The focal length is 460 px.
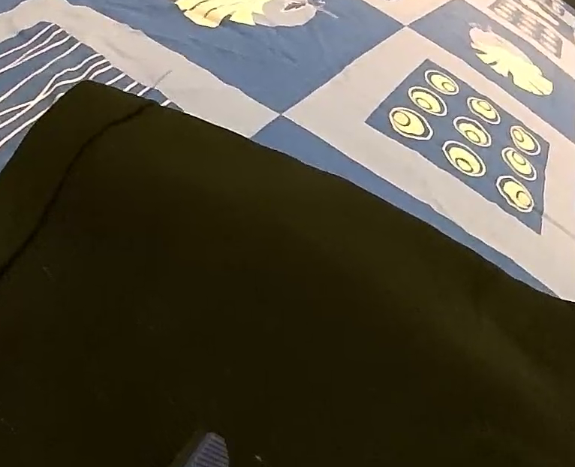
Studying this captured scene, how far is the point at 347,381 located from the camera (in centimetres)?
15.5

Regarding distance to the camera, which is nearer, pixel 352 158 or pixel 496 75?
pixel 352 158

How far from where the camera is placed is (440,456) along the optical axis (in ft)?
0.48

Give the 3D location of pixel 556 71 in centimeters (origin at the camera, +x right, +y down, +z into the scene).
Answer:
(37.6, -25.7, 56.8)

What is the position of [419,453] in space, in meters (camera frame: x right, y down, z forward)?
(0.045, 0.078, 0.146)

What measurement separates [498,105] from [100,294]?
39.1cm

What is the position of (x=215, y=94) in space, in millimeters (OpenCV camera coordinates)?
(-47, -85, 273)

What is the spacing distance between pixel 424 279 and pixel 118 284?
0.412 ft

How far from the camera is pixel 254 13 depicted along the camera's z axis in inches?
14.03

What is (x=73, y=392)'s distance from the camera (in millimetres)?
139

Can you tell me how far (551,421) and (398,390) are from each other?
81 millimetres

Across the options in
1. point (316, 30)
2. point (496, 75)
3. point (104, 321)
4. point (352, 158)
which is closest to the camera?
point (104, 321)

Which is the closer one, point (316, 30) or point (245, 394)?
point (245, 394)

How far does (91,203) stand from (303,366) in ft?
0.34

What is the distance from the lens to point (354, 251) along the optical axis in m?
0.19

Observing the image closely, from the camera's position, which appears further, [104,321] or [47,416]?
[104,321]

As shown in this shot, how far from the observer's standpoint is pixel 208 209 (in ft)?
0.59

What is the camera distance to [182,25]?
314 mm

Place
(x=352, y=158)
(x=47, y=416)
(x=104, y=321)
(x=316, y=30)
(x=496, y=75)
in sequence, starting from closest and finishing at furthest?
1. (x=47, y=416)
2. (x=104, y=321)
3. (x=352, y=158)
4. (x=316, y=30)
5. (x=496, y=75)

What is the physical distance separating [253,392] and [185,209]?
0.07 m

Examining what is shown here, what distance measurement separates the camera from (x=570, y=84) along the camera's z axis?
1.825 feet

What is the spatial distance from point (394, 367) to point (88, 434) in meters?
0.11

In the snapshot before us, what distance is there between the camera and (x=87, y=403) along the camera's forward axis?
138 mm
